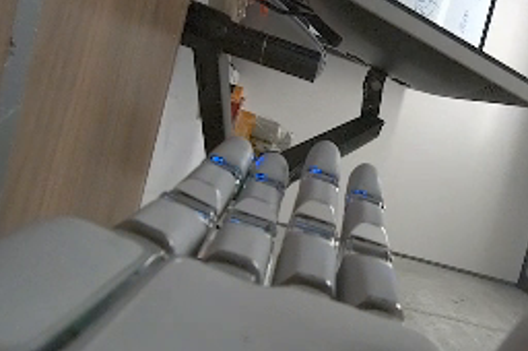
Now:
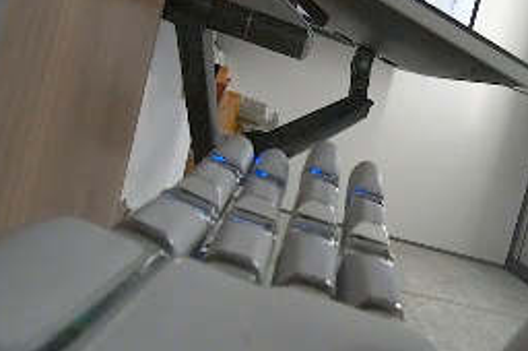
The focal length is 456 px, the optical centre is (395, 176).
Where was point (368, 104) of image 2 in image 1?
[379, 123]
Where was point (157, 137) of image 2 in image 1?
[173, 157]
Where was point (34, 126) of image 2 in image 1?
[58, 153]
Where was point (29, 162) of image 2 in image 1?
[53, 187]
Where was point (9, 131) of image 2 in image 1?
[35, 158]
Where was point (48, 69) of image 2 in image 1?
[73, 97]
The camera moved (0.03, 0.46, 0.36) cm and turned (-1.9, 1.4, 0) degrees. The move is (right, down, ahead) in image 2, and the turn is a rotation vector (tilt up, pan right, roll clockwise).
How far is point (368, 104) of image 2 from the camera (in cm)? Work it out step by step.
Same point in image 1: (379, 123)
Lens distortion: small, but non-square pixels can throw off triangulation
Depth by eye ≈ 81.4 cm
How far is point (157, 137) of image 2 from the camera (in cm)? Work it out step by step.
Same point in image 1: (173, 157)
Lens distortion: small
Corrected for the turn = (173, 157) rotated by (1.9, -1.4, 0) degrees = (159, 141)
Shift in y = 141 - 137 = 4 px, too small to triangulate
Depth by eye ≈ 74.3 cm
